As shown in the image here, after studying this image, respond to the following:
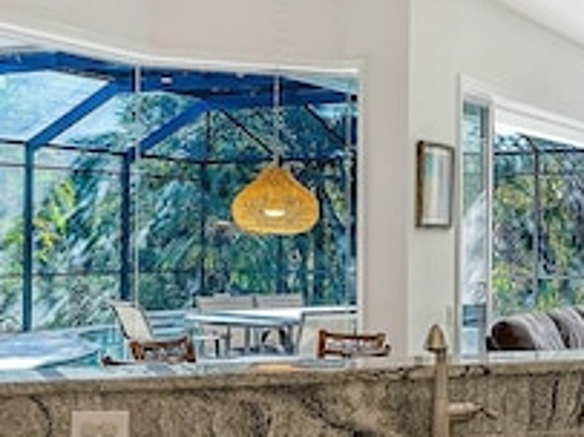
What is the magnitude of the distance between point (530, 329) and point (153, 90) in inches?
109

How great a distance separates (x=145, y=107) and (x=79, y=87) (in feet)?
1.34

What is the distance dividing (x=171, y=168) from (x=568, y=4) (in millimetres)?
2837

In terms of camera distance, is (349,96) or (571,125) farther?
(571,125)

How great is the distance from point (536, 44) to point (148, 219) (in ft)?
9.78

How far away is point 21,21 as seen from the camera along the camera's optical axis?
520 cm

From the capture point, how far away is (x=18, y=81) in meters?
6.22

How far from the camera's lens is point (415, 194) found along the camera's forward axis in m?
5.76

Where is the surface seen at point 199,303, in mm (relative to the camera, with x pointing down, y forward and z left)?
(549, 6763, 560)

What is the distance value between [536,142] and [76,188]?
11.6 feet

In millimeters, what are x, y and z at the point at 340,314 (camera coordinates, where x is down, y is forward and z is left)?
(577, 6101, -304)

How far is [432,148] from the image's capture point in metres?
5.91

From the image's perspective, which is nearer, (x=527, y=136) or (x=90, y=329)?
(x=90, y=329)

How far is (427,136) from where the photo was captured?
591 cm

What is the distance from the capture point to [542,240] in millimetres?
7917

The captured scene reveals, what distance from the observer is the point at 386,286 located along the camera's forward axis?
229 inches

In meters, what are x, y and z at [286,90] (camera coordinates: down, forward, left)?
(-0.80, 6.50, 0.01)

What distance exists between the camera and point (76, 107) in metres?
6.50

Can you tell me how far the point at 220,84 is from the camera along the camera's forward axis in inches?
258

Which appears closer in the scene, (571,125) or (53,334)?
(53,334)

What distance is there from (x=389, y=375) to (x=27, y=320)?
4195 mm
